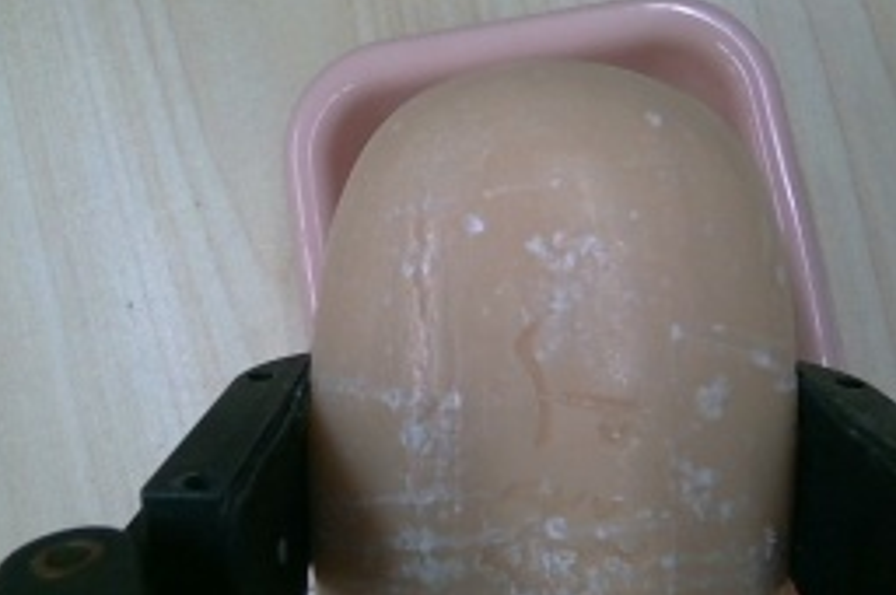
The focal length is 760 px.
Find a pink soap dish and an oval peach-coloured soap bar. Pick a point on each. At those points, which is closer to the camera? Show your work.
Pink soap dish: pixel (663, 36), depth ~ 12.9 cm
Oval peach-coloured soap bar: pixel (554, 411), depth ~ 6.9 cm
Comparison: 6.9 < 12.9
Answer: oval peach-coloured soap bar
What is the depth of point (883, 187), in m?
0.159
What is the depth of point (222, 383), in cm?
16.0
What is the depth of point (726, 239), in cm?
7.4
